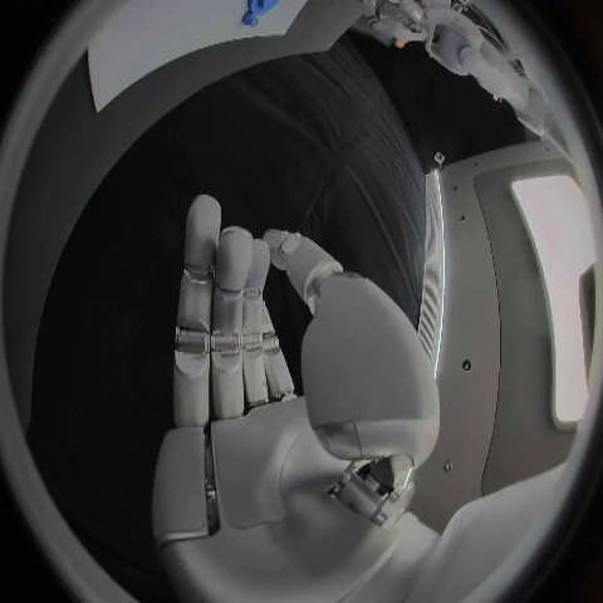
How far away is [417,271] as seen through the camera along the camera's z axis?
4.591 ft

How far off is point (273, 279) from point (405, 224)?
4.194 feet

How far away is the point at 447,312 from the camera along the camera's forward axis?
1356 mm

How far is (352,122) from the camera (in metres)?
0.827

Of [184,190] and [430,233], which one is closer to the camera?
[184,190]

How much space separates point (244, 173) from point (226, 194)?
0.302 ft

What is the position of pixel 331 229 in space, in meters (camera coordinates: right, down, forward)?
(0.159, -0.266, 0.749)

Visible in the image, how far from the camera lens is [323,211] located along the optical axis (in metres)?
0.721

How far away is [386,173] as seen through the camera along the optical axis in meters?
1.049

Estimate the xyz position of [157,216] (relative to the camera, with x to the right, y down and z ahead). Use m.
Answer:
(-0.402, -0.196, 0.370)

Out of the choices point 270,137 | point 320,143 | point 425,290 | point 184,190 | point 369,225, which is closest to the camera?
point 184,190

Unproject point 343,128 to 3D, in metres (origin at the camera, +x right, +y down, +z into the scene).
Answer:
(0.276, -0.813, 0.782)

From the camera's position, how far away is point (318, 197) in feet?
2.303

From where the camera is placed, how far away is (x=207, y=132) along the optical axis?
427mm

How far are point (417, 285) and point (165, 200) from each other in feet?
6.141

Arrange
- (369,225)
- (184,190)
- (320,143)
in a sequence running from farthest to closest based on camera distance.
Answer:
(369,225) > (320,143) > (184,190)

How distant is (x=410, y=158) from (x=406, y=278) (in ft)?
3.877

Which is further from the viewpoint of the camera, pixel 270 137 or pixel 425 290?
pixel 425 290

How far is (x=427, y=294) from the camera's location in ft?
4.789

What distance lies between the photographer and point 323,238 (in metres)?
0.727

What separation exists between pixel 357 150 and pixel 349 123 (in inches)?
6.15

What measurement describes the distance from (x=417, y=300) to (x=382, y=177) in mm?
992

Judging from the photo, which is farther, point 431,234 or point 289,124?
point 431,234
